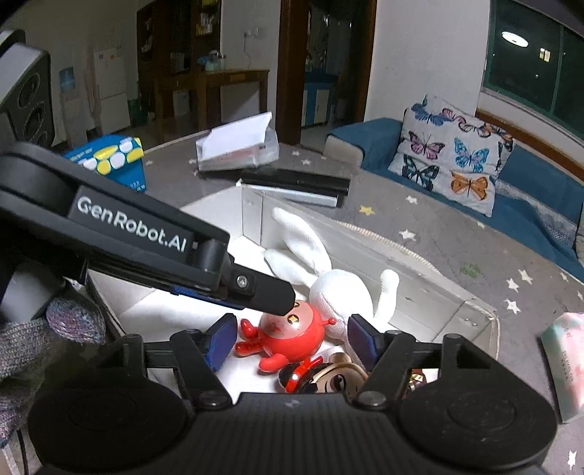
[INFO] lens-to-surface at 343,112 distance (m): 3.25
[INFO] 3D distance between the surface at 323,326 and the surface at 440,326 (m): 0.10
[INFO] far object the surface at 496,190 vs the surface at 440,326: surface at 496,190
